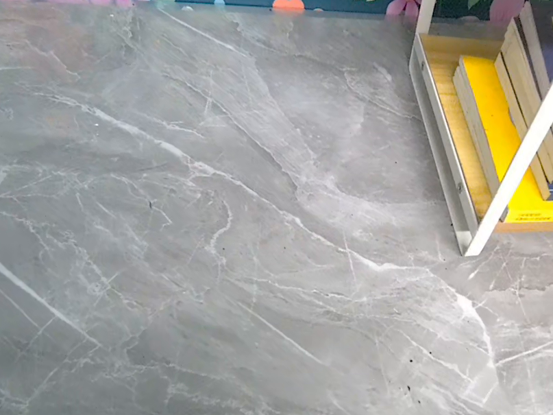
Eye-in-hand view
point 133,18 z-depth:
472 mm.
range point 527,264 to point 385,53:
247 mm.
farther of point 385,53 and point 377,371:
Point 385,53.
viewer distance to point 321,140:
386 mm.
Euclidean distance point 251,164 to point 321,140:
61 mm.
